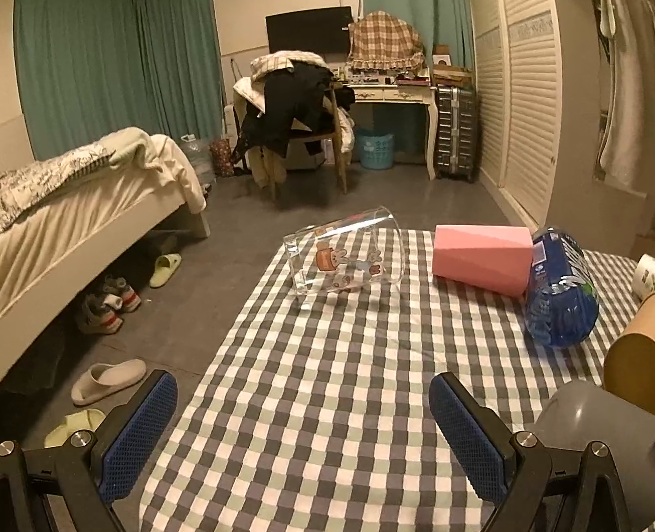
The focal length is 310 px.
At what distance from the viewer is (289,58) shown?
1290mm

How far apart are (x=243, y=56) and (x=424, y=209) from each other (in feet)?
7.092

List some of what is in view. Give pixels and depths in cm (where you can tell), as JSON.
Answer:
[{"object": "pink cup", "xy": [482, 259], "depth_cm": 25.1}, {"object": "bed", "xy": [38, 244], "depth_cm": 61.9}, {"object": "clear glass", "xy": [346, 259]}, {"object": "blue bottle", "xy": [559, 294], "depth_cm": 17.8}, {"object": "brown paper cup", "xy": [650, 357]}, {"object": "checked tablecloth", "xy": [339, 394], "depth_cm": 19.0}]

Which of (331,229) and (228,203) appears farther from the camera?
(228,203)

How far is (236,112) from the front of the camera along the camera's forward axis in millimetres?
1722

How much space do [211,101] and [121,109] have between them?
955mm

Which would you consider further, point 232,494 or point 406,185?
point 406,185

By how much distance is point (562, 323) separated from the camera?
0.600ft

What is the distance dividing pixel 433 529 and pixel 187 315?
108.7 cm

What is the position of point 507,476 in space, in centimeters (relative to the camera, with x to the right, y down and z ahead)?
(4.7, 5.2, 5.5)

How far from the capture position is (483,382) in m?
0.188

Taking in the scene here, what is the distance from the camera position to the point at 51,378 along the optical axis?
71.5 cm

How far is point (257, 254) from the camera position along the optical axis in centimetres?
137.7

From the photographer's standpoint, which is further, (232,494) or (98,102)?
(98,102)

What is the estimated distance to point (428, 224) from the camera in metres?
1.561

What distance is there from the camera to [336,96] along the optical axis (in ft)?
5.307

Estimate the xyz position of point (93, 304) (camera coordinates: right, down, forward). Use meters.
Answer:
(-0.894, 0.135, 0.927)

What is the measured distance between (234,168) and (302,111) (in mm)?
1316
